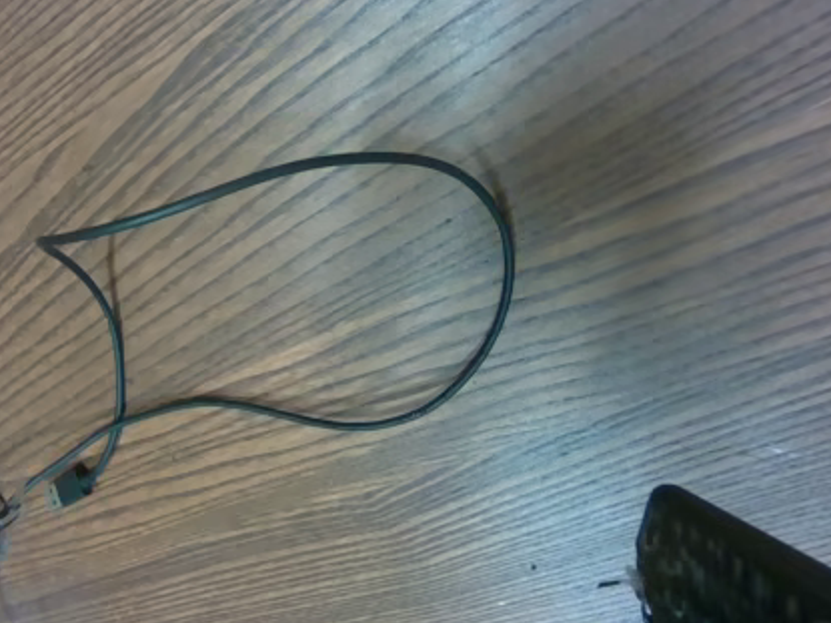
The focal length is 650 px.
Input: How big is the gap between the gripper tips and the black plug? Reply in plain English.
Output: From the fingertips, the distance to the black plug comes to 275 millimeters.
